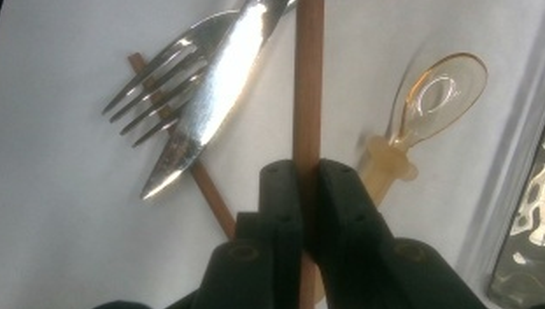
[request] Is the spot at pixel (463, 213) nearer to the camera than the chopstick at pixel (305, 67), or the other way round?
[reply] The chopstick at pixel (305, 67)
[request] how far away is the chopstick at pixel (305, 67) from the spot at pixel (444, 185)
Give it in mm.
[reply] 132 millimetres
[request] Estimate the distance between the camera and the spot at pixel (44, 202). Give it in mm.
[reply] 134 millimetres
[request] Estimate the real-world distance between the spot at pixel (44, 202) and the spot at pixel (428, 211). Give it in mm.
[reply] 166 millimetres
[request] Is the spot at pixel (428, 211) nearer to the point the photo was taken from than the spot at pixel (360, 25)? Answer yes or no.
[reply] No
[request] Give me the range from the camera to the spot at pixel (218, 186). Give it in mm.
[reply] 153 millimetres
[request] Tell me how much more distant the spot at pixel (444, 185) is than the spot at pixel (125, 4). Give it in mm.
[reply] 54 millimetres
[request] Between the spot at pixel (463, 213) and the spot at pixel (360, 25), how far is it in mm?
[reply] 108 millimetres
